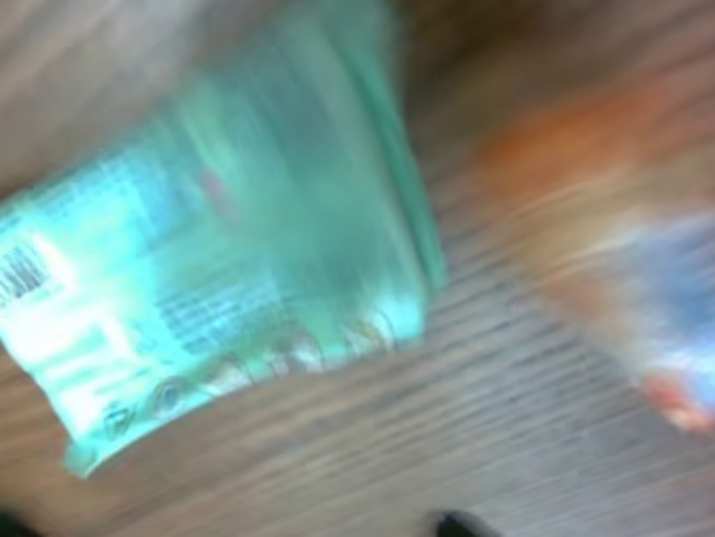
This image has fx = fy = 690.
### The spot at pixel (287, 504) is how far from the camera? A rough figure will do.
Looks like 229 millimetres.

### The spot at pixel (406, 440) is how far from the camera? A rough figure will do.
Looks like 218 millimetres.

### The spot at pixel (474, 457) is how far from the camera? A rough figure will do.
Looks like 223 millimetres.

